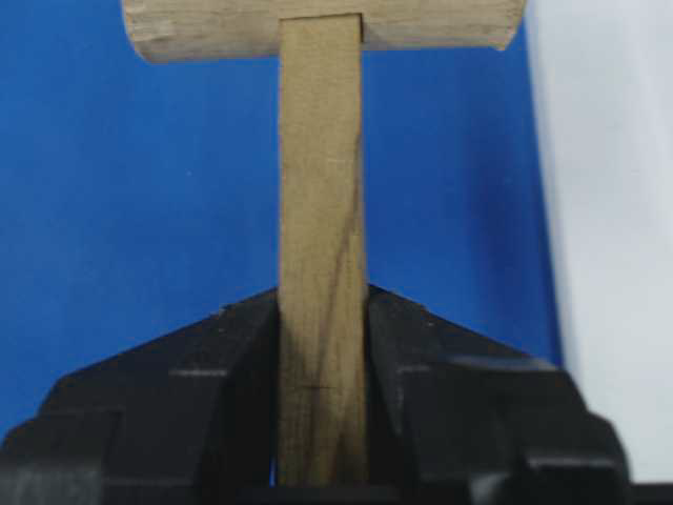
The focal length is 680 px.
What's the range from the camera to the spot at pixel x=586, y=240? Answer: Around 0.275 m.
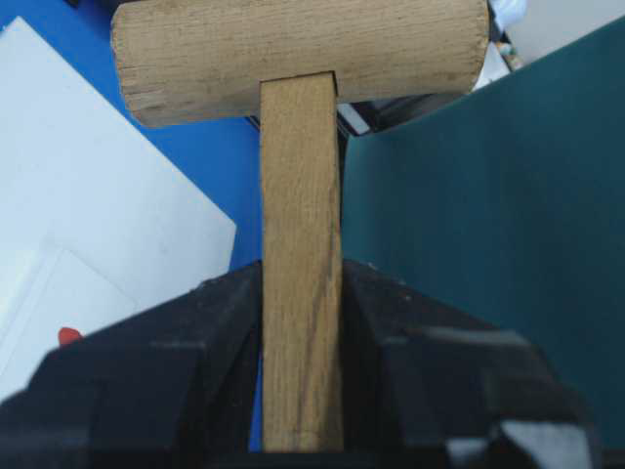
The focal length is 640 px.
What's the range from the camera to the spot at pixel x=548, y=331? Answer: Around 0.430 m.
